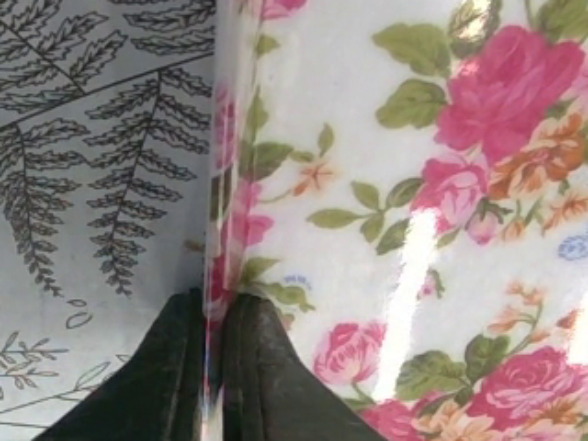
Straight-line distance, the floral tray located at (223, 208) to the spot at pixel (180, 125)? 1.6 cm
Straight-line distance, the spot at pixel (85, 179) to the spot at pixel (245, 155)? 2.6 cm
Straight-line distance, the spot at pixel (169, 4) to the spot at pixel (169, 401)? 5.6 cm
Straight-line distance, the spot at pixel (26, 94) to the spot at pixel (390, 107)? 5.8 cm
Quick one: depth of the spot at pixel (245, 155)? 12.9 cm
Need depth of the floral tray located at (223, 208) from the camera. 13.2 cm
Depth to the spot at pixel (169, 4), please. 11.2 cm
